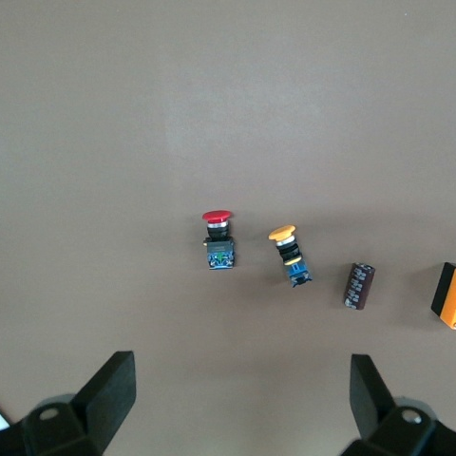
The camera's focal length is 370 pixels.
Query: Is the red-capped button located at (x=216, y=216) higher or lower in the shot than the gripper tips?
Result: higher
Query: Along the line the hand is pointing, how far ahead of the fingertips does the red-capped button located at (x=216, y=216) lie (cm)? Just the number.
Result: 34.1
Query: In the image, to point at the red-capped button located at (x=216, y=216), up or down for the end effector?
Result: up
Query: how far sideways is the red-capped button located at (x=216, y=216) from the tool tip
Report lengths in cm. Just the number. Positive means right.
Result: -5.9
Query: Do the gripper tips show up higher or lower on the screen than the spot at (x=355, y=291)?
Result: lower
